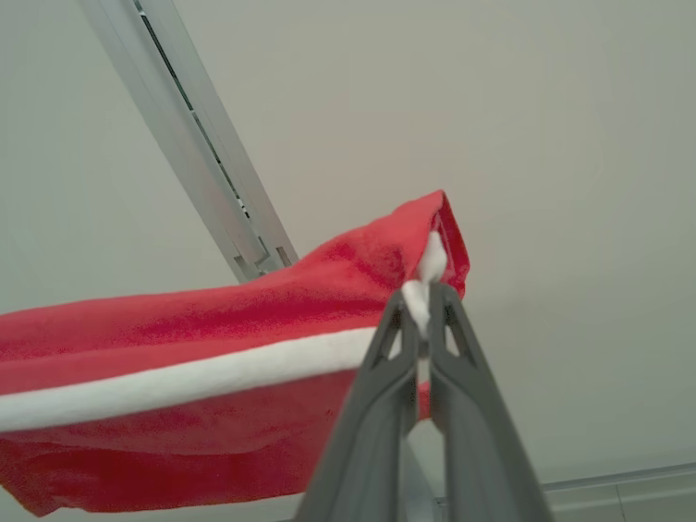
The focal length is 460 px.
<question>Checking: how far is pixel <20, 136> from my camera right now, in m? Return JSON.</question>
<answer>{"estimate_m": 0.491}</answer>
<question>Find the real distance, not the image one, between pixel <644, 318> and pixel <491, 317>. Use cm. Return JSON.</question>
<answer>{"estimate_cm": 15.6}</answer>
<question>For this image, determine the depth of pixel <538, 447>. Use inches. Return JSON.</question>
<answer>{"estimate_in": 20.9}</answer>
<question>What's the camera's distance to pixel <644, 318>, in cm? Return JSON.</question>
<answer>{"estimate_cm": 43.1}</answer>
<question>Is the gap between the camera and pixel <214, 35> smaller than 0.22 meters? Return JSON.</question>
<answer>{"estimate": false}</answer>
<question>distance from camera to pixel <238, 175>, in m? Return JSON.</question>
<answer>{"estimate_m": 0.460}</answer>
